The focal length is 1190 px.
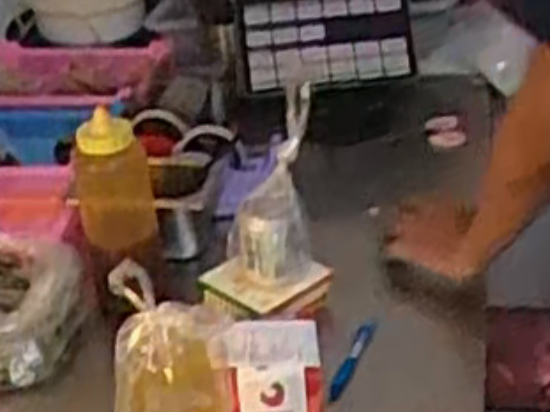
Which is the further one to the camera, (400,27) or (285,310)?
(400,27)

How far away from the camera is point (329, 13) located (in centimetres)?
151.9

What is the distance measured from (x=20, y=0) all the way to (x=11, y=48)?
0.10 meters

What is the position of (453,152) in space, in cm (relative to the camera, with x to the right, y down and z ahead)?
(23.2, -6.9, 153.7)

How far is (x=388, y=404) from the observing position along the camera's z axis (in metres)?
1.13

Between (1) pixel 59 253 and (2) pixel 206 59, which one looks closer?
(1) pixel 59 253

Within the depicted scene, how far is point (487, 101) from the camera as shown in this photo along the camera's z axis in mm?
1585

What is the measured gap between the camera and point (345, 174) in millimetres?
1489

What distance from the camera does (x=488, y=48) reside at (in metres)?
1.58

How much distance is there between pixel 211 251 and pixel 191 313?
49.2 cm

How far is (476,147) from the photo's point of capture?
1538 mm

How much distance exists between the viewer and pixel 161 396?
93.7 centimetres

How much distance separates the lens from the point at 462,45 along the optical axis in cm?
157.8

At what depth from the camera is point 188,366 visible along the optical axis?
93.3cm

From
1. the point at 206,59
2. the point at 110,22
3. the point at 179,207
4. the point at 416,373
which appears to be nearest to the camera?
the point at 416,373

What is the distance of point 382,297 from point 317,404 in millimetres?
166

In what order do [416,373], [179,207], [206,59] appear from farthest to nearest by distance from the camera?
[206,59]
[179,207]
[416,373]

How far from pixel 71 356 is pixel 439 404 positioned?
0.38m

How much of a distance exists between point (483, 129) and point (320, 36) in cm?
25.3

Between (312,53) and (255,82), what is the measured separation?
0.10m

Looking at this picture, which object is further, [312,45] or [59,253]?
[312,45]

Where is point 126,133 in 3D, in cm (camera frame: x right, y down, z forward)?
(-15.4, -7.5, 123.9)

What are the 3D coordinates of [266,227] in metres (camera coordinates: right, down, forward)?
(-0.009, 0.021, 1.175)
